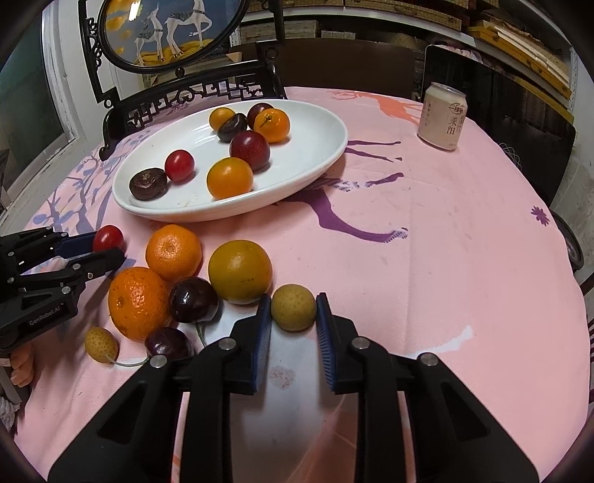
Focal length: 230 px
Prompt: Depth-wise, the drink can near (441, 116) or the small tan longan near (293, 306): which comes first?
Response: small tan longan

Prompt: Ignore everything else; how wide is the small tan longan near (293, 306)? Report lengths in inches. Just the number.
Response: 0.9

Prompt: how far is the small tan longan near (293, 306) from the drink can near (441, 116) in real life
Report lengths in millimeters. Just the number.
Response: 298

